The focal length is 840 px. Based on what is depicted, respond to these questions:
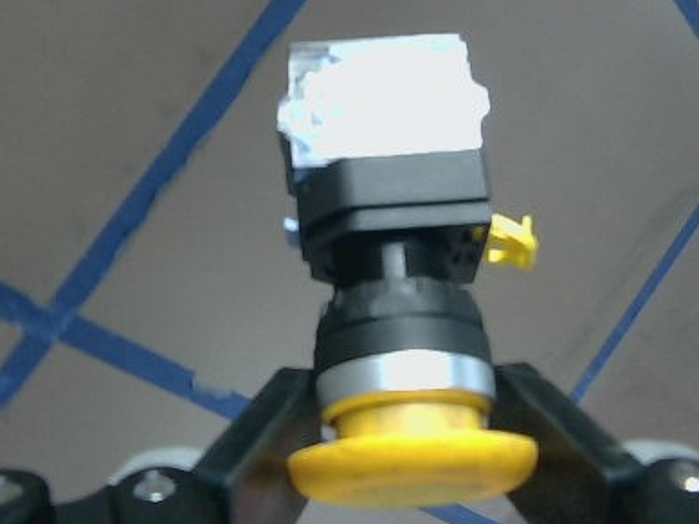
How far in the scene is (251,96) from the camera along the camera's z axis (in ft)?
0.843

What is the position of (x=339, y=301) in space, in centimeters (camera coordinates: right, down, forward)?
(-0.2, 0.7, 14.5)

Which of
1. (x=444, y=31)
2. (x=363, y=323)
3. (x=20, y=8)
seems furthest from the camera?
(x=444, y=31)

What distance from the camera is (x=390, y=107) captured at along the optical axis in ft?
0.494

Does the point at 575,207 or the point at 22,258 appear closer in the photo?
the point at 22,258

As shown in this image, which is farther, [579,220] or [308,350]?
[579,220]

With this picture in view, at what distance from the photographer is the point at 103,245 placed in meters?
0.250

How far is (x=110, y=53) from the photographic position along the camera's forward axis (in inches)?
9.05

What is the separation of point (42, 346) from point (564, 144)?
210mm

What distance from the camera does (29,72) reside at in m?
0.220

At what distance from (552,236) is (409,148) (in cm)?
22.0

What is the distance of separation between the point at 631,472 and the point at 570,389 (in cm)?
29.6

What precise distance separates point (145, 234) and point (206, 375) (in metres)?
0.057

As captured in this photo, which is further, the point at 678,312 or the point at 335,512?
the point at 678,312

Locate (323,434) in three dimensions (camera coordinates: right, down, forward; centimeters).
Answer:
(-0.5, 3.0, 14.7)

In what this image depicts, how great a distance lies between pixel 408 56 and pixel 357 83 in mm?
11

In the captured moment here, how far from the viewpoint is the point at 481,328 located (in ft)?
0.474

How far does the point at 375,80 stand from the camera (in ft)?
0.503

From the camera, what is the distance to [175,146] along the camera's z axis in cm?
25.0

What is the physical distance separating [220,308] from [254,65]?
0.081m

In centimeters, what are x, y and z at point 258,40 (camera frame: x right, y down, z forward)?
(-2.8, -6.7, 25.2)

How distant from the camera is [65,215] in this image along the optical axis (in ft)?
0.787

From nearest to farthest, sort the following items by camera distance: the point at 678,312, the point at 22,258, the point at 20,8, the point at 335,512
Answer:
the point at 20,8 < the point at 22,258 < the point at 335,512 < the point at 678,312
